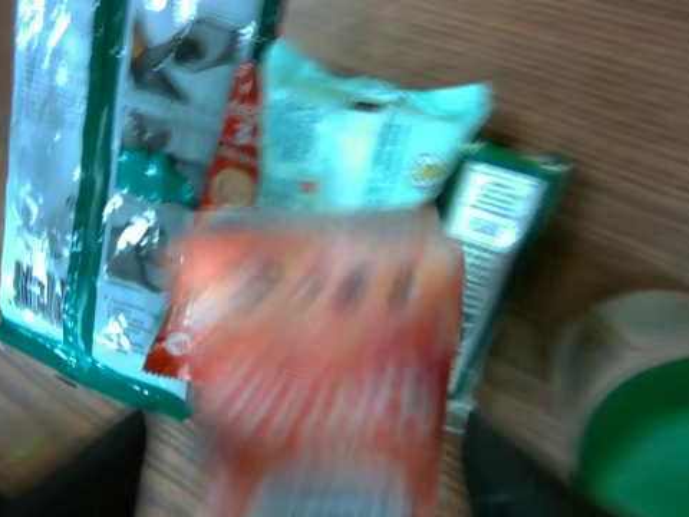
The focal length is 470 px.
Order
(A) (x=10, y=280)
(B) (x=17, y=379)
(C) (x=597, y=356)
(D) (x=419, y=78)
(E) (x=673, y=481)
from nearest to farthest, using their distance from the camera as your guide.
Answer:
(E) (x=673, y=481) < (C) (x=597, y=356) < (D) (x=419, y=78) < (A) (x=10, y=280) < (B) (x=17, y=379)

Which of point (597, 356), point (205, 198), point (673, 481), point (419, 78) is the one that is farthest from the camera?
point (205, 198)

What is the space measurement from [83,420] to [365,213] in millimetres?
251

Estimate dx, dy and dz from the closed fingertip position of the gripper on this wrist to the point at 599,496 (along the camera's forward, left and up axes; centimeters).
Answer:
(2.0, -6.8, -2.2)

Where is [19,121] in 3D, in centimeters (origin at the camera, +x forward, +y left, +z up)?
(22.6, 16.9, 7.1)

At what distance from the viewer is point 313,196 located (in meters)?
0.17

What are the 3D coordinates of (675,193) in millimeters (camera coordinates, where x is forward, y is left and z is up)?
(169, -113, 23)

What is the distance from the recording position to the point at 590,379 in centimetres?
14.4

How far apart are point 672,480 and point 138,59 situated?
22.9cm

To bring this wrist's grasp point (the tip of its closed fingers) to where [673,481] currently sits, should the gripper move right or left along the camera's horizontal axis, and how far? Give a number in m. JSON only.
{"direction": "right", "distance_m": 0.082}

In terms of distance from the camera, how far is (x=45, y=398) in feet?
0.96

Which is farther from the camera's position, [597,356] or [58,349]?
[58,349]

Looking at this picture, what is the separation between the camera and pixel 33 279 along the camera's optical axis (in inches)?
9.72

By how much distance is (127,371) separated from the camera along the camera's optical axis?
0.823ft

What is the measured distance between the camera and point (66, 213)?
0.23 metres

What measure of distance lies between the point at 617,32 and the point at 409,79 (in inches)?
2.74

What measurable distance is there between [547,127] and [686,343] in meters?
0.08

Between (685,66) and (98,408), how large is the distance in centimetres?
33.0

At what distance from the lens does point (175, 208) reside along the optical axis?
21.1 cm

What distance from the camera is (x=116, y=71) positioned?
20.0cm

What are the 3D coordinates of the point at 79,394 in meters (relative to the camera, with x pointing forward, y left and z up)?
(0.280, 0.168, -0.086)

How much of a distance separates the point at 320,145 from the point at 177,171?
0.08 m

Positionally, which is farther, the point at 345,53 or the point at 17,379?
the point at 17,379

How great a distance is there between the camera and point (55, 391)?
287 mm

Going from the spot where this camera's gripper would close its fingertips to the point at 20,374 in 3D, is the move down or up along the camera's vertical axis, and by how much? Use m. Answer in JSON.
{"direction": "down", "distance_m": 0.043}

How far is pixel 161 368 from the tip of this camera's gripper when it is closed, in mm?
169

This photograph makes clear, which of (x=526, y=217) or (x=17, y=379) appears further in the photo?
(x=17, y=379)
